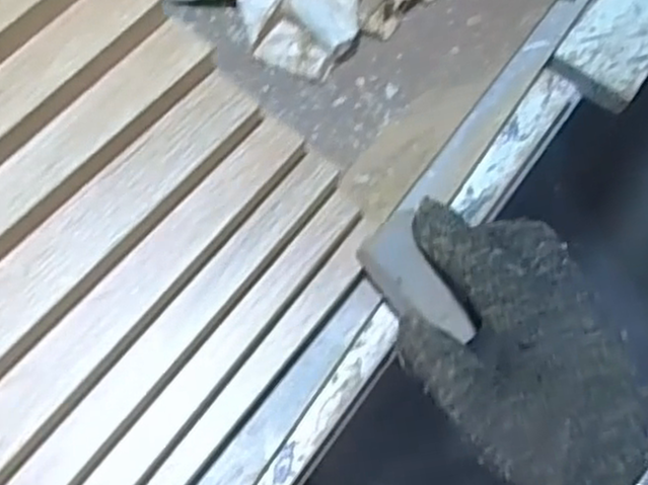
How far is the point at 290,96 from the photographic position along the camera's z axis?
0.422m

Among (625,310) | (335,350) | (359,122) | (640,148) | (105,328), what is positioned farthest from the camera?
(640,148)

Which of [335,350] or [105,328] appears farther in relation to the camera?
[335,350]

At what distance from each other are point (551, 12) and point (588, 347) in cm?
22.6

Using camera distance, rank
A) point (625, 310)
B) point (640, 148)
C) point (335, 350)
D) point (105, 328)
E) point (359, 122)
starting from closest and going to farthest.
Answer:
1. point (105, 328)
2. point (335, 350)
3. point (359, 122)
4. point (625, 310)
5. point (640, 148)

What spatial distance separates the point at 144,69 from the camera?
31.5 cm

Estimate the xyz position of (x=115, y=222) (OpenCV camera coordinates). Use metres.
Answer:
(-0.088, -0.009, 0.311)

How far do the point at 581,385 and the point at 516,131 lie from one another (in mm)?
175

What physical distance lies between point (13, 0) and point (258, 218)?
0.138 meters

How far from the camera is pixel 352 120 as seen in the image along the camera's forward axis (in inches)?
16.59

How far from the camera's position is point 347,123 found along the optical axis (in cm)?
42.1

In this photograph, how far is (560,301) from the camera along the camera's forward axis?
0.331 m

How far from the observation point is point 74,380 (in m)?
0.303

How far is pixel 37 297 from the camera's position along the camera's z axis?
11.65 inches

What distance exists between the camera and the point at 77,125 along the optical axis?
11.91 inches

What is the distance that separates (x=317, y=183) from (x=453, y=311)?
9.0 cm

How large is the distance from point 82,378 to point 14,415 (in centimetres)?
3.0

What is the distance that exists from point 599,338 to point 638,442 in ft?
0.145

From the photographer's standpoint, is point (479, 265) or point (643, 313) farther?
point (643, 313)

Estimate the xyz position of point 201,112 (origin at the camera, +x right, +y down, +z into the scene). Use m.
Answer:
(-0.055, -0.057, 0.328)

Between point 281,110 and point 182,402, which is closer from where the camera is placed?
point 182,402

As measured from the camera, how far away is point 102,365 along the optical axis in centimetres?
30.8

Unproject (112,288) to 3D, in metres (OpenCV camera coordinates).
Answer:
(-0.091, 0.019, 0.316)
